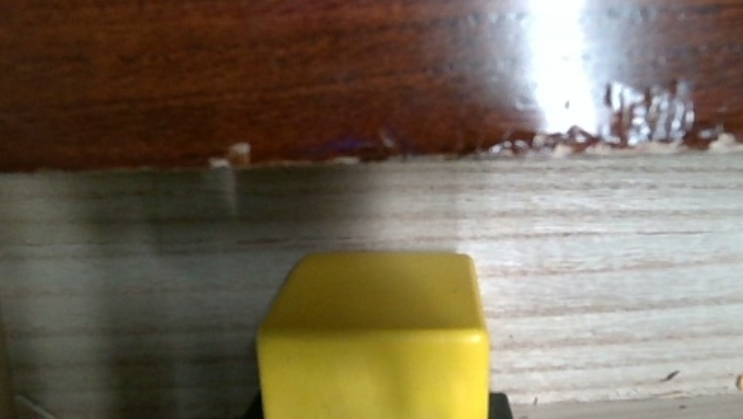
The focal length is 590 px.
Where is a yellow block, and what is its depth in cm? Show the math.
Position in the image: (372, 344)
Edges: (262, 387), (488, 387)
Size in pixels = 488 − 262 = 226 px
Real size ≈ 4.8 cm
Distance from the camera = focal length × real size ÷ size in pixels = 590 × 4.8 ÷ 226 = 12.5 cm
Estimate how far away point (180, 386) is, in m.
0.18
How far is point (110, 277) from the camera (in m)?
0.17
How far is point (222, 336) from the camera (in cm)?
17.8
